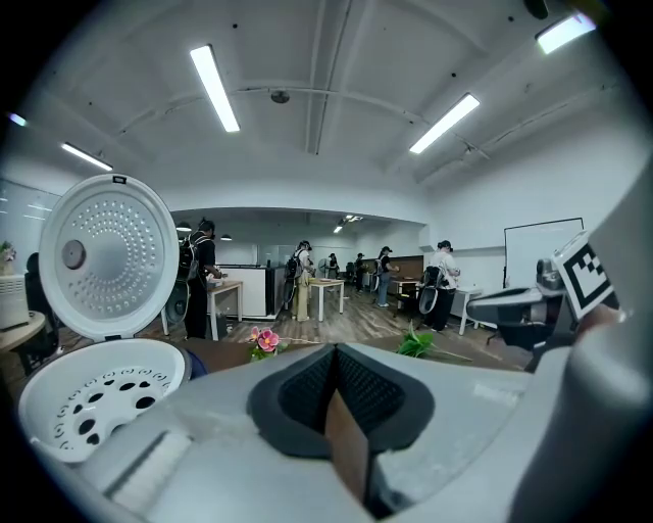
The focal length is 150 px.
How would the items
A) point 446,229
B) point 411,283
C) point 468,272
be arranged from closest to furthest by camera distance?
point 468,272, point 446,229, point 411,283

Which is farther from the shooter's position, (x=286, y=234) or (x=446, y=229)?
(x=286, y=234)

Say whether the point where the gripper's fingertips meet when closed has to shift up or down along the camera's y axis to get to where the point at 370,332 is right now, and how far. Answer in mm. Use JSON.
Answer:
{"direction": "down", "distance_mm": 995}

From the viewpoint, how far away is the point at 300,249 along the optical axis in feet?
9.324

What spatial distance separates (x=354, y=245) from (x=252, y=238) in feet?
11.686

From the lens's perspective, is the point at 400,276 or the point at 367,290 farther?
the point at 367,290

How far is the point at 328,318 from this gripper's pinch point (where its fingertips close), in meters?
3.029

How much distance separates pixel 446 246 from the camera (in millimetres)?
2310

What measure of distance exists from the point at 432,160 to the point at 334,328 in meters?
3.837

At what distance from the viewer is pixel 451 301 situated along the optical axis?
210.9 centimetres

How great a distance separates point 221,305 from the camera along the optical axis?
2.413m

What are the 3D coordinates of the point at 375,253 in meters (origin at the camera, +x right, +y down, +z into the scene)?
(1.581, -0.475, 5.462)

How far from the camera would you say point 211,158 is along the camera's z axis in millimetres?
2306

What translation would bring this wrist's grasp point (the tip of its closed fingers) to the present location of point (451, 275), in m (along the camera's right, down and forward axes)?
(1.888, 0.079, 1.992)

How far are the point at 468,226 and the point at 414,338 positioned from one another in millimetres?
3060

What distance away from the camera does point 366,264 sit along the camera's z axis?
211.50 inches

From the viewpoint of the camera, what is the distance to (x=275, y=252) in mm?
5000

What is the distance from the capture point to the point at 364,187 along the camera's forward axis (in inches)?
115.50

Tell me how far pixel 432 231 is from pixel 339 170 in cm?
243.5

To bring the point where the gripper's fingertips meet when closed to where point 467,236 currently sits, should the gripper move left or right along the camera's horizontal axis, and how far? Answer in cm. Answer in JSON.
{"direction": "right", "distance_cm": 254.7}

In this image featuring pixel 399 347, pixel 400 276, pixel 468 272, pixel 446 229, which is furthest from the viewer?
pixel 400 276

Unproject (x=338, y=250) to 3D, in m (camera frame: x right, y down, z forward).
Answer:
(0.203, -0.557, 5.285)

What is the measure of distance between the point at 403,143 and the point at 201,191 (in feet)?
13.153

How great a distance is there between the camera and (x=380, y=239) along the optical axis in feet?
17.576

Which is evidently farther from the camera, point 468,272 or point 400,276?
point 400,276

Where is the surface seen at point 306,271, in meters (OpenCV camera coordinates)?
(-0.476, 0.080, 2.819)

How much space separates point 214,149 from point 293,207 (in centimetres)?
222.5
